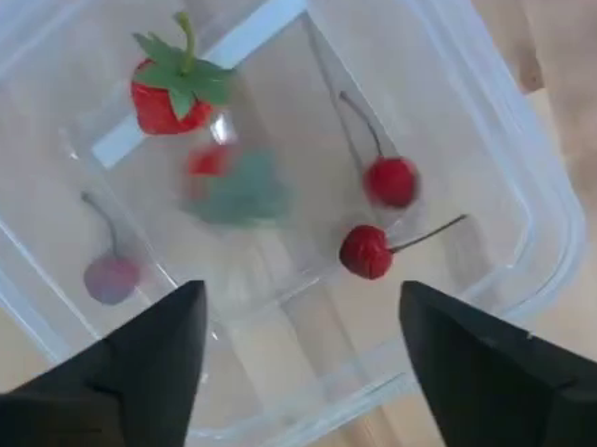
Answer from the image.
Where in the image do you see a blurred red-and-green strawberry, and how far from the camera (in inches)?
=> column 228, row 186, 8 in
From the camera, how far is the point at column 86, row 323? (in inches)
=> 8 in
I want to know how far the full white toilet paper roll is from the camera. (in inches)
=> This image doesn't seem to have a full white toilet paper roll in it.
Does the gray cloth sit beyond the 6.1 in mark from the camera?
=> I can't answer that: there isn't a gray cloth in the photo.
Next: depth of the point at column 596, row 244 minus depth of the point at column 147, row 42. (in inches)
=> 2 in
